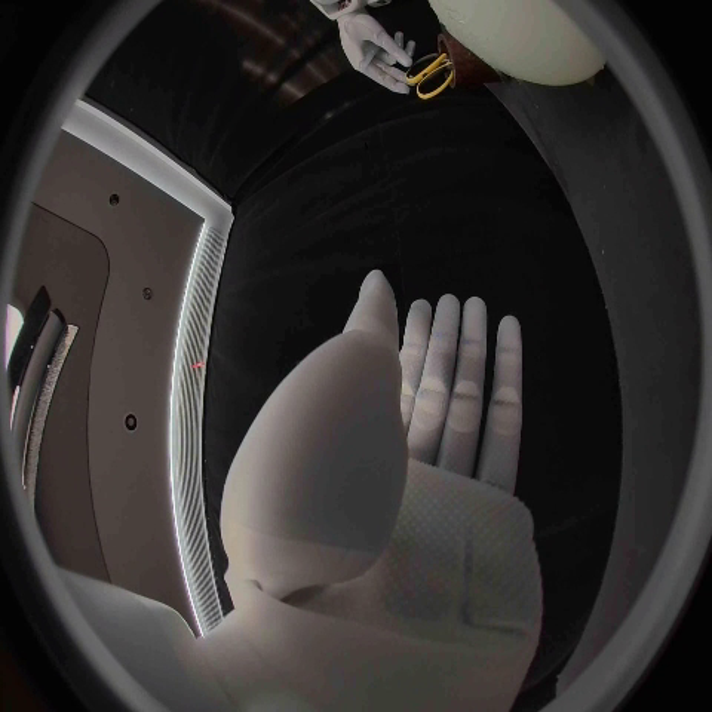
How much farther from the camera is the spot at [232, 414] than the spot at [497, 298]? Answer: The depth of the spot at [232, 414] exceeds that of the spot at [497, 298] by 48.1 centimetres.
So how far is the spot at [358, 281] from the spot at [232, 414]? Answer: The segment joining the spot at [358, 281] and the spot at [232, 414] has a length of 85.4 centimetres.
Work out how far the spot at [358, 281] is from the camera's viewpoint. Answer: From where the picture was taken, the spot at [358, 281] is about 66.6 centimetres away.
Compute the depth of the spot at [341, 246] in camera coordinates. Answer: Looking through the camera, the spot at [341, 246] is about 72.2 centimetres away.
